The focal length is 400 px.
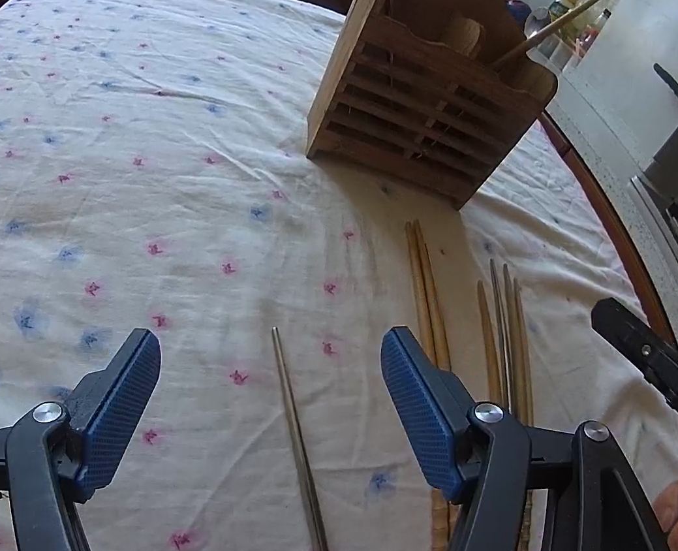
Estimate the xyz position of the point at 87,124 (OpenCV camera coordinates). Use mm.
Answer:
(-158, -95, 206)

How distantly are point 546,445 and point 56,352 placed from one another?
0.579 ft

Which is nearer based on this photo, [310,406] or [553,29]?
[310,406]

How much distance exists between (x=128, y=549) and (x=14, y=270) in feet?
0.443

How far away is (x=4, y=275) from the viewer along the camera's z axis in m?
0.140

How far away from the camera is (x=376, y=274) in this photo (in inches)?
9.69

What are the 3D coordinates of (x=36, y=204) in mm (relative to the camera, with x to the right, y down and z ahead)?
(-157, -34, 165)

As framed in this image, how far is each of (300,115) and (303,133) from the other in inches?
0.99

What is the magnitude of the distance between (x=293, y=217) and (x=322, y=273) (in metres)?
0.041

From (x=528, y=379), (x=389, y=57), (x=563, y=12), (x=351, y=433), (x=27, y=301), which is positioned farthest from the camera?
(x=563, y=12)

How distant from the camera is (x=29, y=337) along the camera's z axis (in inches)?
5.28

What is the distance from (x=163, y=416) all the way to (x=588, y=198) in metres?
0.633

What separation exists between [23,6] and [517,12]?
1.439 meters

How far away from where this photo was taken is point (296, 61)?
35.9cm

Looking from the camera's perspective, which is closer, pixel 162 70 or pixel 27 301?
pixel 27 301

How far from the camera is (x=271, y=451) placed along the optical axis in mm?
162

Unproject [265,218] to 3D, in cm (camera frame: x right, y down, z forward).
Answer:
(-4.2, -3.3, 23.1)

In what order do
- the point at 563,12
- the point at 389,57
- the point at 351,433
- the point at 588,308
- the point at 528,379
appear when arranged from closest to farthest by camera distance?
the point at 351,433
the point at 389,57
the point at 528,379
the point at 588,308
the point at 563,12

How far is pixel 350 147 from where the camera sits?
0.277 metres

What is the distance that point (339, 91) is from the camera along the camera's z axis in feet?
0.786

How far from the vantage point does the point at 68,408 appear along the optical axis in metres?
0.070

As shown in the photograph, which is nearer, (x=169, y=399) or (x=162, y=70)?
(x=169, y=399)

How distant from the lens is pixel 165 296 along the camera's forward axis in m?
0.177
